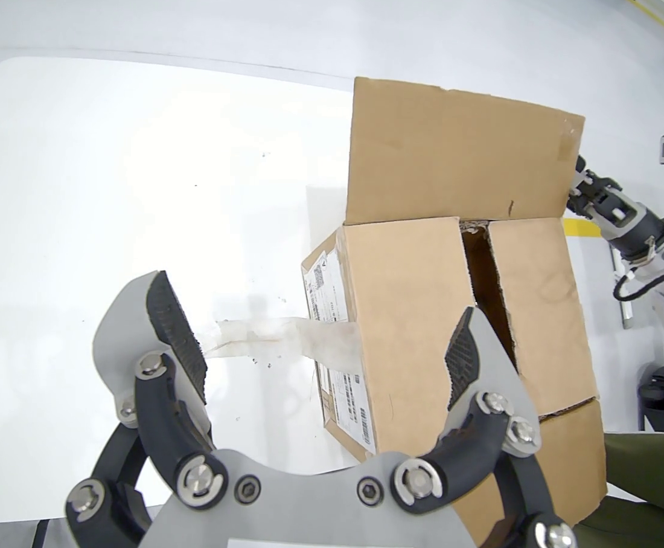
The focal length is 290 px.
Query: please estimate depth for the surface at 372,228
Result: Close to 28.3cm.
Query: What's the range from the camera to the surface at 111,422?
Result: I'd estimate 30.0cm.
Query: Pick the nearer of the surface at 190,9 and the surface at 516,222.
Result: Closer: the surface at 516,222
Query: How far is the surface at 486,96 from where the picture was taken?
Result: Roughly 30.8cm from the viewpoint.
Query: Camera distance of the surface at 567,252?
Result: Around 38.3cm.
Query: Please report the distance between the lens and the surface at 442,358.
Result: Approximately 28.6cm.
